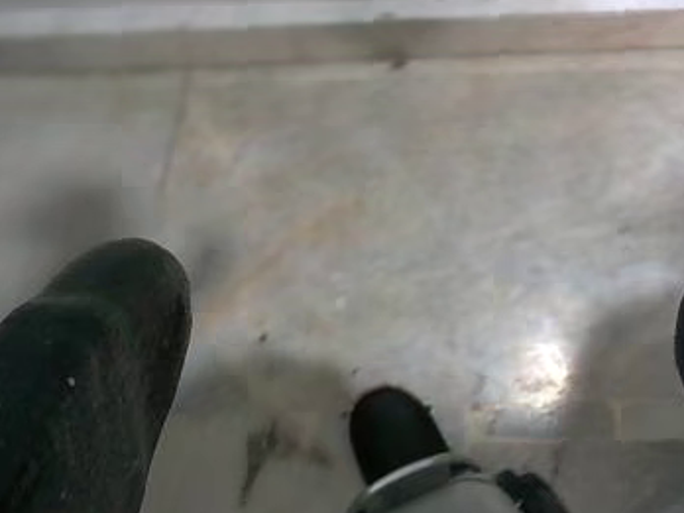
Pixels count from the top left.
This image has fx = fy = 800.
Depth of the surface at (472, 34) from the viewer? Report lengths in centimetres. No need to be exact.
63 centimetres
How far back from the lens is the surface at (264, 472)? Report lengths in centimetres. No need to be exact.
65 centimetres
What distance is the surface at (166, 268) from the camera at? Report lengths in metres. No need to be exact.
0.10 metres
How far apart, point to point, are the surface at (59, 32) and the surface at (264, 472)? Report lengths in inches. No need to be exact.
15 inches
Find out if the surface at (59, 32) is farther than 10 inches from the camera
yep
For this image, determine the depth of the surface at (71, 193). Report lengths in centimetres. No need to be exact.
68 centimetres
